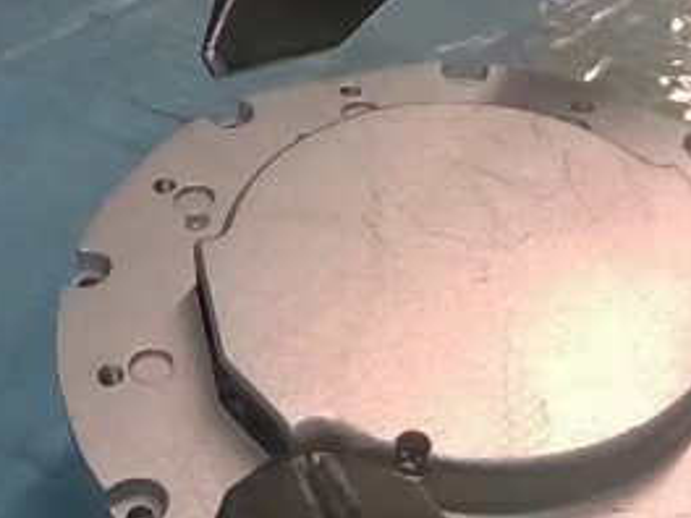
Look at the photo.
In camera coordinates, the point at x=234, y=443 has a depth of 11 cm.
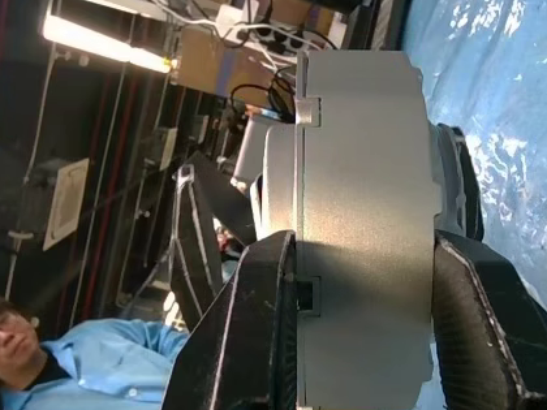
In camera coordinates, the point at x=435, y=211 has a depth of 9 cm.
